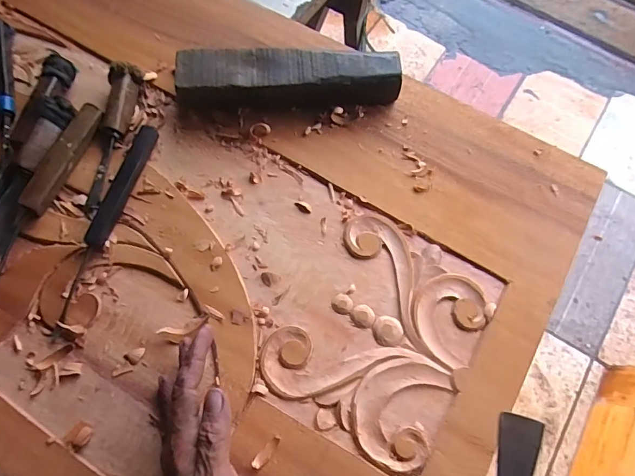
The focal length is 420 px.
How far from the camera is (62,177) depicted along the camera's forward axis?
0.447 m

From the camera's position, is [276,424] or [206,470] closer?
[206,470]

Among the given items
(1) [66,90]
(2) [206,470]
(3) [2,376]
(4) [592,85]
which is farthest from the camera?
(4) [592,85]

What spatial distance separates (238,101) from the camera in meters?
0.508

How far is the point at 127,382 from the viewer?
39.4cm

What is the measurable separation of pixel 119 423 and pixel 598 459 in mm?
1271

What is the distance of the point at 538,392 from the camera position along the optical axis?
1.298 meters

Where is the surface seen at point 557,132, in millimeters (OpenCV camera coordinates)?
(863, -381, 1605)

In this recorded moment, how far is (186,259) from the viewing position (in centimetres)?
43.7

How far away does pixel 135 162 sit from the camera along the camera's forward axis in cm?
45.8

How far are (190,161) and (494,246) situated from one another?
0.353 m

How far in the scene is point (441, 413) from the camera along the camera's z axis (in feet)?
1.341

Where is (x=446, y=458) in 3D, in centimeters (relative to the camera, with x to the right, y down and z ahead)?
(11.4, 19.8, 39.0)

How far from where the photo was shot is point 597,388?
1.298 meters

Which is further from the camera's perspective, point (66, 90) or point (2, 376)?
point (66, 90)

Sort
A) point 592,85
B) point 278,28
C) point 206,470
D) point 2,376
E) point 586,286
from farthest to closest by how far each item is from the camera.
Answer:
point 592,85 → point 586,286 → point 278,28 → point 2,376 → point 206,470

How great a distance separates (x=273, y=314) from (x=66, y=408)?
0.211 m

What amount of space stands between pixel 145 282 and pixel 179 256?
0.044 meters

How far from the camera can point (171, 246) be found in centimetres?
44.0

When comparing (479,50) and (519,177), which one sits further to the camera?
(479,50)

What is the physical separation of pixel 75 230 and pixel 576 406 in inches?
55.86

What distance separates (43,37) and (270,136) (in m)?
0.337

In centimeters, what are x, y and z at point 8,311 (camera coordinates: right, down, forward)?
(-30.9, 7.4, 40.3)
